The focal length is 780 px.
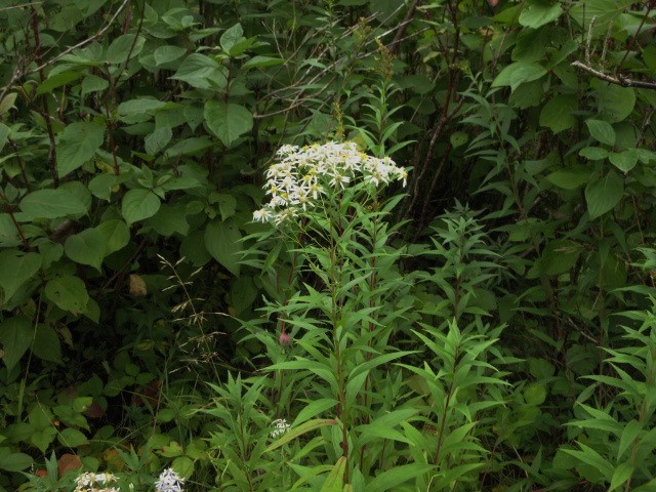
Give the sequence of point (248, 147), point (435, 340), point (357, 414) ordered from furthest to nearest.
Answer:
point (248, 147), point (435, 340), point (357, 414)

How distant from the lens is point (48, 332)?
2.91 metres

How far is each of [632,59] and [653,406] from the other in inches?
57.1

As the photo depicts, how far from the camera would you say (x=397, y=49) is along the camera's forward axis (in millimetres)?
3605

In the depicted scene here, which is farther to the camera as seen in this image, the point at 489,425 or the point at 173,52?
the point at 173,52

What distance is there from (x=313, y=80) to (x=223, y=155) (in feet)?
1.47

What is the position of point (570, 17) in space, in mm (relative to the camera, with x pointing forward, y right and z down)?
(2824, 877, -825)

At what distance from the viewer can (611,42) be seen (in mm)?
2947

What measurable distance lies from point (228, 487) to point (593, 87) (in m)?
1.84

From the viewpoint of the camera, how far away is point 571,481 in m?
2.35

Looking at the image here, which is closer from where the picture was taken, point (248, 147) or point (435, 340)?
point (435, 340)

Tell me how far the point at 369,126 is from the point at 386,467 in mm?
1890

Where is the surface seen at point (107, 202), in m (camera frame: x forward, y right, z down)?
(3.18, -0.90, -0.18)

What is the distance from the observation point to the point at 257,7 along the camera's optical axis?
142 inches

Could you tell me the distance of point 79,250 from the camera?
273 centimetres

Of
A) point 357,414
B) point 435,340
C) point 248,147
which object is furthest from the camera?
point 248,147

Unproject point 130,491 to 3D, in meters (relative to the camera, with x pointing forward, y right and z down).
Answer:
(2.22, -0.56, 0.70)

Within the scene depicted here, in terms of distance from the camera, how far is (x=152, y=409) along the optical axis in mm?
2924

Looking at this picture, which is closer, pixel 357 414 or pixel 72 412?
pixel 357 414

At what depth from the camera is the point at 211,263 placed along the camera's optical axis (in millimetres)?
3279

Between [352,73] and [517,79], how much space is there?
2.41 ft

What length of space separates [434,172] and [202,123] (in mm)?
1272

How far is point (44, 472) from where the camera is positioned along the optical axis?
2.71 m
